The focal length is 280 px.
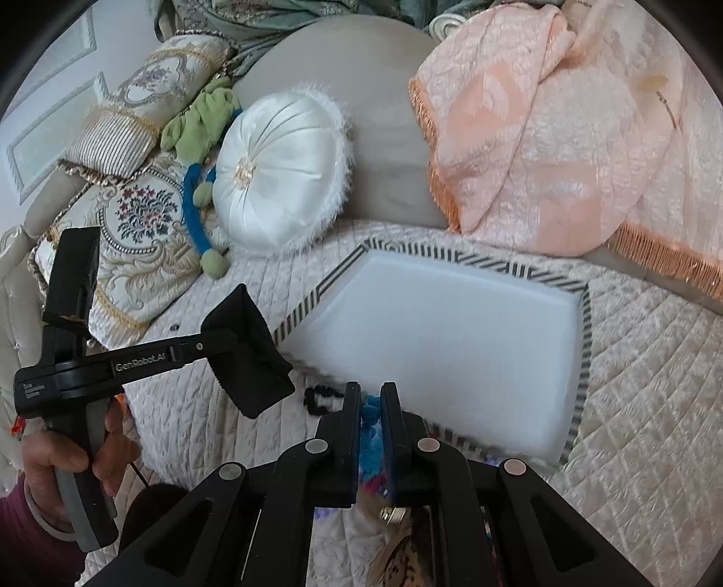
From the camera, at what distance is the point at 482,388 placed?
0.25 metres

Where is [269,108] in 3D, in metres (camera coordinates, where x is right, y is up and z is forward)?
(-0.183, 0.411, 0.402)

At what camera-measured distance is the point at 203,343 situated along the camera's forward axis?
6.65 inches

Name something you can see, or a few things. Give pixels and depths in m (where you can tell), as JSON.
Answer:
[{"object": "blue bracelet", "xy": [371, 414]}, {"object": "box", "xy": [452, 338], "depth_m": 0.297}, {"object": "embroidered pillow", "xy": [136, 234], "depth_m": 0.483}, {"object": "pouch", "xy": [253, 352], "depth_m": 0.199}]

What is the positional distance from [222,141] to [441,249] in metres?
0.73

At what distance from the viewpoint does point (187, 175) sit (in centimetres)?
54.4

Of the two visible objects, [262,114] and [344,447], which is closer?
[344,447]

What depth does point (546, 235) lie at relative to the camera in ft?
1.08

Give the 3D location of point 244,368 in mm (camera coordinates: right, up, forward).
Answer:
(-89, -36, 193)

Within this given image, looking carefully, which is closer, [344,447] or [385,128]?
[344,447]

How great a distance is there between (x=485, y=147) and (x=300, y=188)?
1.003 feet

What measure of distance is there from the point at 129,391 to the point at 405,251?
0.61m

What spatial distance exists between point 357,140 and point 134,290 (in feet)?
1.91

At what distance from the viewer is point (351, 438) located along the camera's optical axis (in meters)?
0.08

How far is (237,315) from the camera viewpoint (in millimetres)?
203

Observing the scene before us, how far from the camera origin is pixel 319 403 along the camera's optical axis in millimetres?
286

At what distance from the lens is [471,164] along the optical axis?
33.9cm

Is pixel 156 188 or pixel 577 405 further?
pixel 156 188
